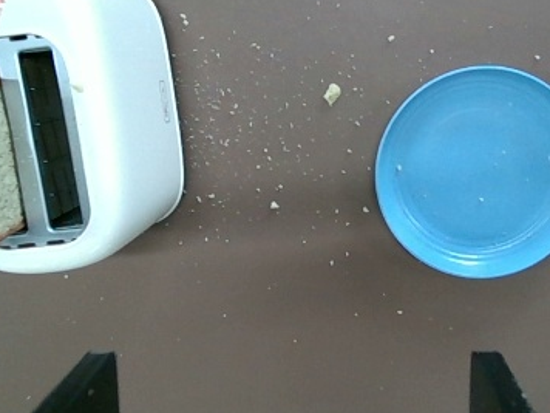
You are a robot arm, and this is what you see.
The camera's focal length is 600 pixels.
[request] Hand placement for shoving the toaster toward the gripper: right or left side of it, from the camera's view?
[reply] left
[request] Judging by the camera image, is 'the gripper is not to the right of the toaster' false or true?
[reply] false
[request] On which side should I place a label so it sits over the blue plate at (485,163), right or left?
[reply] right
